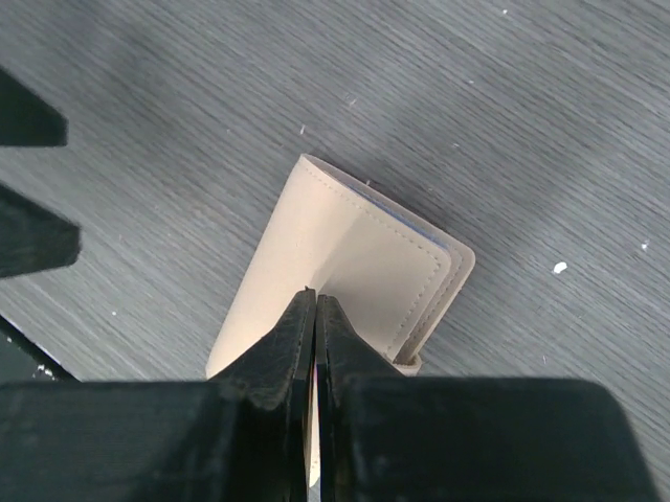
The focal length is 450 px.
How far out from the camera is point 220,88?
189 millimetres

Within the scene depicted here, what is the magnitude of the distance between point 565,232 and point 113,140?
0.196 m

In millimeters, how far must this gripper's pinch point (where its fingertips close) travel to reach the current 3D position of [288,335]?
46

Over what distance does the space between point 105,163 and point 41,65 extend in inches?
2.15

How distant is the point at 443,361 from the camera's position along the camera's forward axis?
0.624ft

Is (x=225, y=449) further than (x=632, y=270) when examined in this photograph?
No

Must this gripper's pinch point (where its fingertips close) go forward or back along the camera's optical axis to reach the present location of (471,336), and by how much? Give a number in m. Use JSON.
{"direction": "forward", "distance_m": 0.037}

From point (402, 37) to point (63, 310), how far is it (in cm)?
20.7

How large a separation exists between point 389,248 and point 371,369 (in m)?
0.063

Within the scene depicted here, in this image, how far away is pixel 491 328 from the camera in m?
0.184

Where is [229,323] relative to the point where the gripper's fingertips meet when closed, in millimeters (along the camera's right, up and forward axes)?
(-36, -12, 33)

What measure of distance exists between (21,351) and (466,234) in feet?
0.775

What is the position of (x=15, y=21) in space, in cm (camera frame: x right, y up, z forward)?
(-14.8, 10.6, 20.4)

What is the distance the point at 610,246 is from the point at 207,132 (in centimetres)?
16.7

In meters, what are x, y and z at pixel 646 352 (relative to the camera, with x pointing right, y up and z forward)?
(0.118, -0.039, 0.173)

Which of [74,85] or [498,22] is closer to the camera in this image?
[498,22]

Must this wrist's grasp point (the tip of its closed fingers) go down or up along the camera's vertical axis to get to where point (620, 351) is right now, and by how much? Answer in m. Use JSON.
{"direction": "down", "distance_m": 0.021}

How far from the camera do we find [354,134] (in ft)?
0.595

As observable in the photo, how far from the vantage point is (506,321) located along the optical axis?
0.597ft

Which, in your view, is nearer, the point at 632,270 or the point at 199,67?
the point at 632,270

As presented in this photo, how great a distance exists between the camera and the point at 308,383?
8.7 centimetres

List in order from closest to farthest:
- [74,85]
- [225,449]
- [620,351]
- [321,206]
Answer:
1. [225,449]
2. [321,206]
3. [620,351]
4. [74,85]

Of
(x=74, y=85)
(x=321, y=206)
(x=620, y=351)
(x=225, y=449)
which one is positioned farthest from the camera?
(x=74, y=85)

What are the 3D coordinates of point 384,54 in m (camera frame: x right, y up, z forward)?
(0.019, 0.075, 0.174)

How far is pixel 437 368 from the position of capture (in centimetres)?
19.1

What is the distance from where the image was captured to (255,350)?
0.308ft

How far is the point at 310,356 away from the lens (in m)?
0.096
